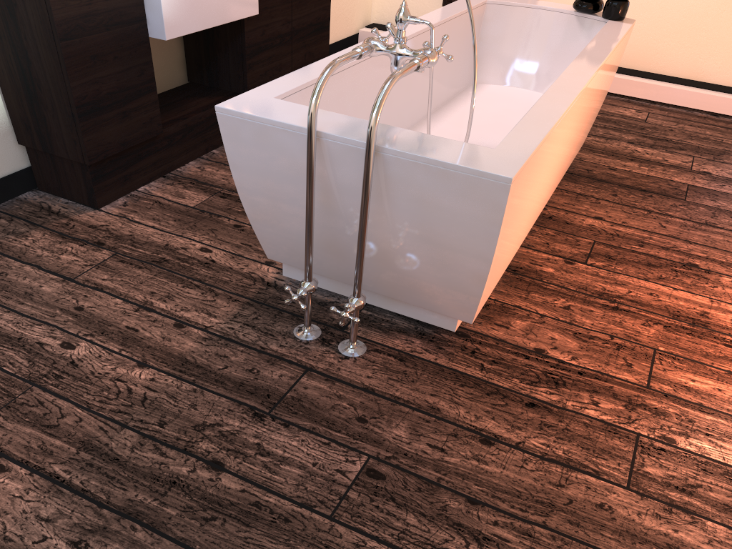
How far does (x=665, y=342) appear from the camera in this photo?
81.1 inches

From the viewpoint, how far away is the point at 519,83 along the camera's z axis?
3.22m

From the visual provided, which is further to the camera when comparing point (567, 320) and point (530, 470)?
point (567, 320)

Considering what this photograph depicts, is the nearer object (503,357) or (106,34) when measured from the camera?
(503,357)

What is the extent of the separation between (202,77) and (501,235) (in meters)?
2.21

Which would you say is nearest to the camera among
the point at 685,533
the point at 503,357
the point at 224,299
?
the point at 685,533

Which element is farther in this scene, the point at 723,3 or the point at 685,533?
the point at 723,3

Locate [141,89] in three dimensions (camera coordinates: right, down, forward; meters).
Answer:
(-0.88, -0.82, 2.47)

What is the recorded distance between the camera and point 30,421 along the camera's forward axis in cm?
162

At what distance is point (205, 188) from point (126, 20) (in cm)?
71

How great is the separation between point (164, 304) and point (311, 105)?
90cm

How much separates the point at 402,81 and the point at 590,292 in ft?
3.57

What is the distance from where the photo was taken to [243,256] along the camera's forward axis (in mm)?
2307

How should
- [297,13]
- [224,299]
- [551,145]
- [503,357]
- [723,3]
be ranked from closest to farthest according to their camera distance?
[551,145]
[503,357]
[224,299]
[297,13]
[723,3]

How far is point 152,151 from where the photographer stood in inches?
106

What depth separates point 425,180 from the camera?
1512 millimetres

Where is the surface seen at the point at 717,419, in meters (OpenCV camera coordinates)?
(0.99, 0.34, 1.79)

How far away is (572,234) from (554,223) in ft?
0.33

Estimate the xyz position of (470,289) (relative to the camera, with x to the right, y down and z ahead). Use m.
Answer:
(0.29, -0.03, 1.75)

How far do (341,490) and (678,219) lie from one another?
2074 mm

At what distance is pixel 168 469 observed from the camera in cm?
153

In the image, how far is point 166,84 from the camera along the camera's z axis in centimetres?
313

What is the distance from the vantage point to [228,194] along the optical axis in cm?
269
